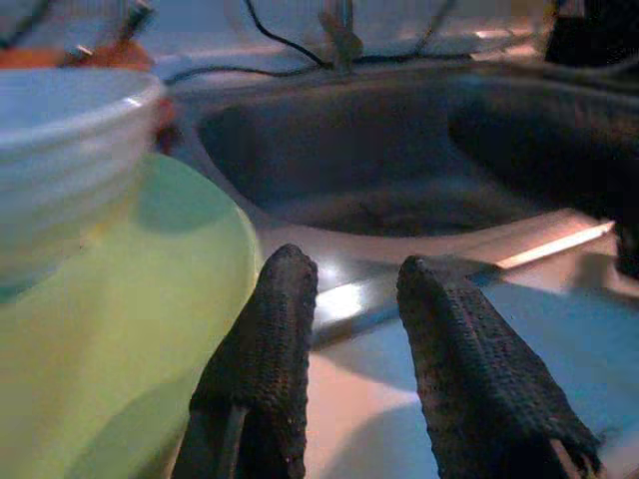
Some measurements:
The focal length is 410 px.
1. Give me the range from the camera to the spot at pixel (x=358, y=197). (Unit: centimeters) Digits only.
60.2
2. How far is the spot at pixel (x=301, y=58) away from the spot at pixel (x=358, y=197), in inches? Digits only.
8.4
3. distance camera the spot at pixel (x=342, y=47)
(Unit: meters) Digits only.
0.518
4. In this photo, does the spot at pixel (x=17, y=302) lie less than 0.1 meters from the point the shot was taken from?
No
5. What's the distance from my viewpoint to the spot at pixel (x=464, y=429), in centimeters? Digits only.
6.2
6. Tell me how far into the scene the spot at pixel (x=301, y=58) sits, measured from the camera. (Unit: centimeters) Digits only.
56.4
